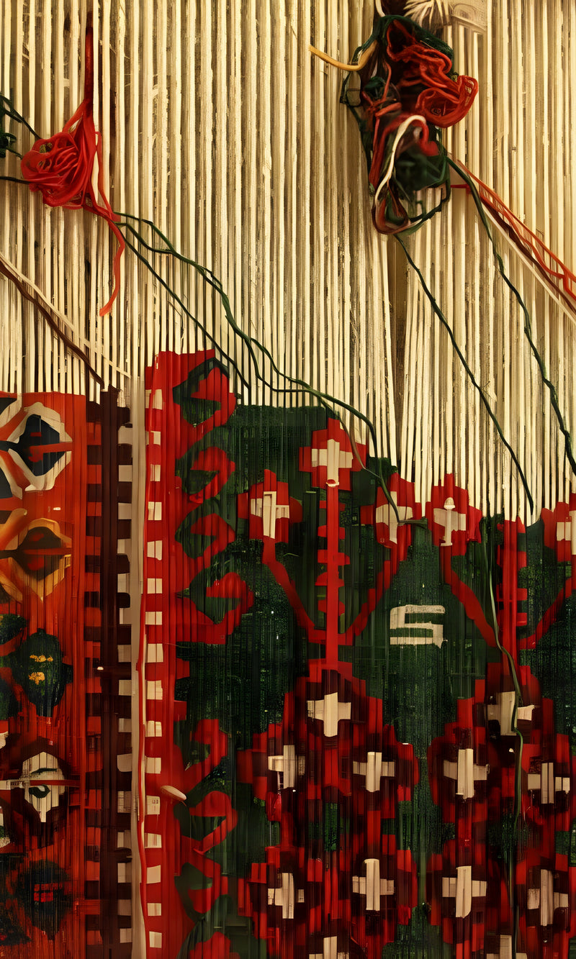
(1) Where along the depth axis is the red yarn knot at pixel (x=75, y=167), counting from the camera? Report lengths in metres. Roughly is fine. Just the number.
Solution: 0.54
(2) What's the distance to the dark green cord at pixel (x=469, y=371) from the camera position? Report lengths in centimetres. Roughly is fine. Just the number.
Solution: 57
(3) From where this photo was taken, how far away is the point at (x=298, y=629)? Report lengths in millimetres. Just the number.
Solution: 557
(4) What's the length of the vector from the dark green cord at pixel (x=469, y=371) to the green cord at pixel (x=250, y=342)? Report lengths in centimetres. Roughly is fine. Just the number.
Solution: 17
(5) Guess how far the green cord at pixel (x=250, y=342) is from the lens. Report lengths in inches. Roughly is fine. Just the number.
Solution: 22
